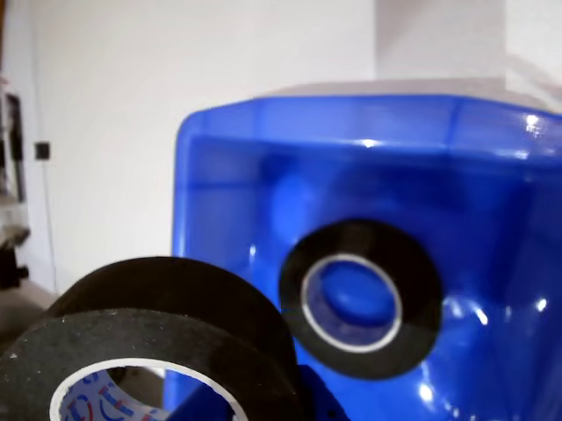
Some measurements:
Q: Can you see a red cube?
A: No
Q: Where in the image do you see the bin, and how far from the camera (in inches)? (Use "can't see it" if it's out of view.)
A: (359, 299), 6in
